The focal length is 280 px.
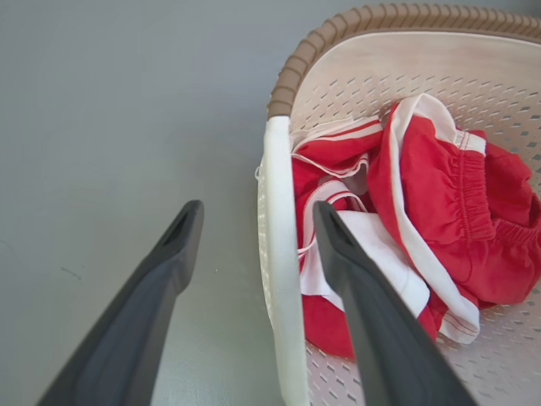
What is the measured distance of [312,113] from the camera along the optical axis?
0.189 meters

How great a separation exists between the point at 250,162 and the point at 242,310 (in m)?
0.128

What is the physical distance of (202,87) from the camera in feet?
0.800

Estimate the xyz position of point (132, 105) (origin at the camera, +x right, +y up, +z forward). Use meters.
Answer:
(-0.122, 0.087, 0.231)

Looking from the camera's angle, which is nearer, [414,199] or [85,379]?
[85,379]

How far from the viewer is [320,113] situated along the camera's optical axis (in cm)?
19.4

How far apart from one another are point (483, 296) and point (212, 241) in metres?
0.218

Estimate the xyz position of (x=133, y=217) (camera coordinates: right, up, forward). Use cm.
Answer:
(-11.6, -1.2, 22.4)

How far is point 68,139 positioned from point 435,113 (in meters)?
0.296

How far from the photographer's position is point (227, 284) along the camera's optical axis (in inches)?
9.12

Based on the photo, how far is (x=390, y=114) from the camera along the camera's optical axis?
207 millimetres

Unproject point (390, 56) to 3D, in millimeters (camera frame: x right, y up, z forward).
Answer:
(70, 87, 163)

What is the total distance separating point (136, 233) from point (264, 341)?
0.466ft

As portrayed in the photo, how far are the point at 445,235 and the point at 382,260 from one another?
0.049 metres

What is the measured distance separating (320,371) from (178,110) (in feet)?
0.772

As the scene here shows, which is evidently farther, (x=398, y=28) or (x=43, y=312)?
(x=43, y=312)

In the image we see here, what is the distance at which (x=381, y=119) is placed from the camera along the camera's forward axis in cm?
21.7

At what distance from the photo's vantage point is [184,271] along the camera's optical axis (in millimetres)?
84

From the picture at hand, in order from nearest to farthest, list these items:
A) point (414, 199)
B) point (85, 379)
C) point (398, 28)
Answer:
point (85, 379) → point (398, 28) → point (414, 199)

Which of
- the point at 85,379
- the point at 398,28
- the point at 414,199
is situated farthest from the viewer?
the point at 414,199

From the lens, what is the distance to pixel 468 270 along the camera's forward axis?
0.210 metres

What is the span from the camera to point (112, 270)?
0.713ft
